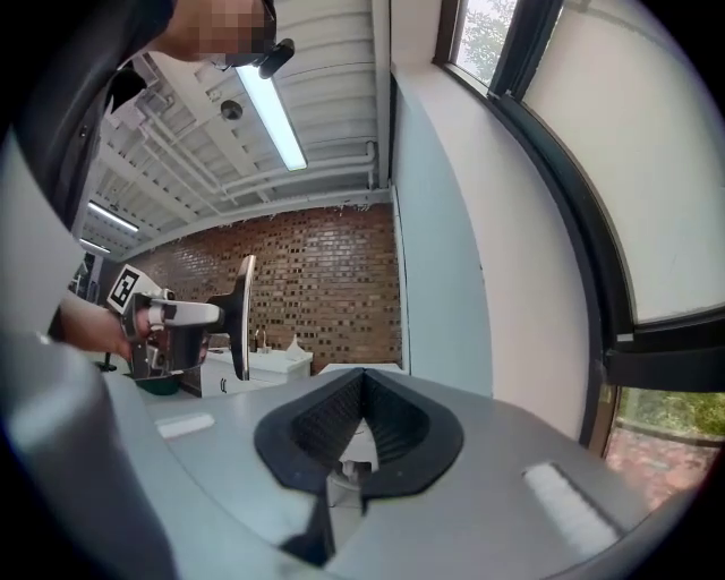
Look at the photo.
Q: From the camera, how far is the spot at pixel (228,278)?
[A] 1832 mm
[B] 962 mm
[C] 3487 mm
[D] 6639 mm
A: A
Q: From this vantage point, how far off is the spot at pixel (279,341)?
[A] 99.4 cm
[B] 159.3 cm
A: B
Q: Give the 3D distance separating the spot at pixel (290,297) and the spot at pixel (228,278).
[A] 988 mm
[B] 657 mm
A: A
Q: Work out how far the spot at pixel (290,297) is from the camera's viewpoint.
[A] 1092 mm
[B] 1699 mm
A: B
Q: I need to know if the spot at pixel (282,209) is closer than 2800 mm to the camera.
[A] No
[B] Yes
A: B
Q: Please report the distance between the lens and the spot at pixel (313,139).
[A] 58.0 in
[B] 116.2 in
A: A
